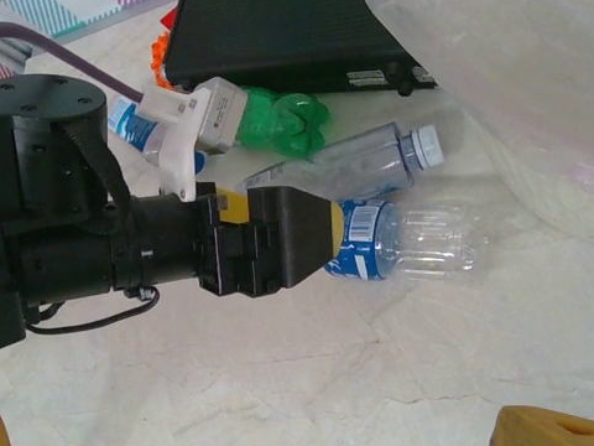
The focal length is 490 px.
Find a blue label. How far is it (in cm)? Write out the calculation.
Pixel: (358, 258)
Edges: (356, 278), (359, 201)
Size in the image = √((359 − 356)² + (278 − 201)²) = 77 px
Real size ≈ 6.0 cm
Distance from the camera = focal length × real size ÷ size in the image = 490 × 6.0 ÷ 77 = 38.2 cm
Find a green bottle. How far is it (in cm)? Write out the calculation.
Pixel: (284, 124)
Edges: (278, 152), (286, 94)
Size in the image = √((286 − 278)² + (152 − 94)²) = 59 px
Real size ≈ 5.2 cm
Distance from the camera = focal length × real size ÷ size in the image = 490 × 5.2 ÷ 59 = 43.2 cm
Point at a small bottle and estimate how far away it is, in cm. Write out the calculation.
Pixel: (374, 164)
Edges: (332, 145), (350, 198)
Size in the image = √((350 − 332)² + (198 − 145)²) = 56 px
Real size ≈ 4.7 cm
Distance from the camera = focal length × real size ÷ size in the image = 490 × 4.7 ÷ 56 = 41.1 cm
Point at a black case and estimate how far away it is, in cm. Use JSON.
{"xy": [284, 22], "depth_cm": 44.5}
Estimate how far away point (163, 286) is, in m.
0.545
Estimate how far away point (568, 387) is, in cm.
32.8
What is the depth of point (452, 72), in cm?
16.0
